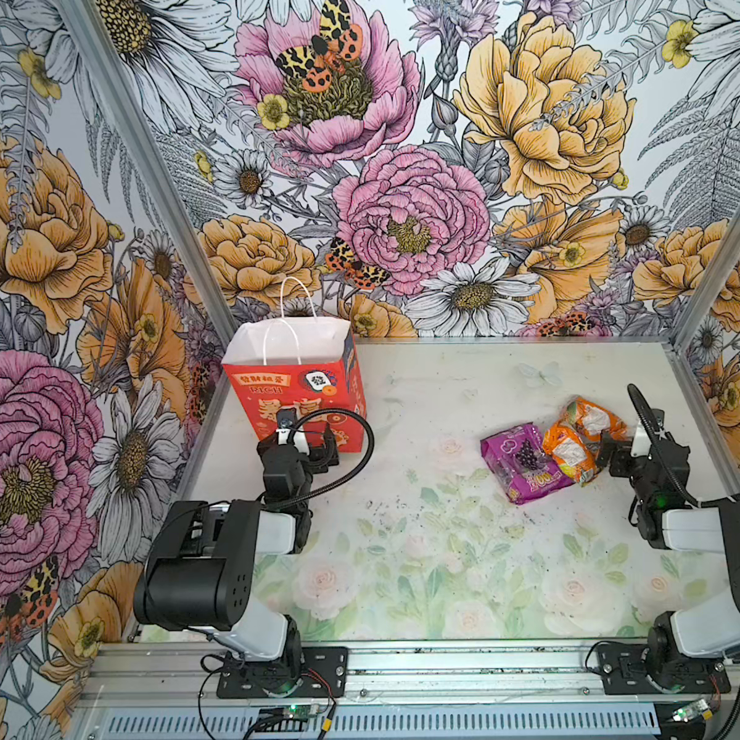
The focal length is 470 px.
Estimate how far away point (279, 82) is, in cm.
81.5
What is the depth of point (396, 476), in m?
0.994
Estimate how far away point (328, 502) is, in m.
0.948
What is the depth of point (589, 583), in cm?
85.6
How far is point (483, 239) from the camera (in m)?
1.050
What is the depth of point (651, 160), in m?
0.919
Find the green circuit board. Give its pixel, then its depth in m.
(293, 711), 0.720 m
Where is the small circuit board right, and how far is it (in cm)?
(684, 713), 72.5 cm
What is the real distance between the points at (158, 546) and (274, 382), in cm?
40.1
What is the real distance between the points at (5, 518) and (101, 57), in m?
0.717
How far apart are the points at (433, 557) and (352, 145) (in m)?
0.797
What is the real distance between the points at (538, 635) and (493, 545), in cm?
16.8
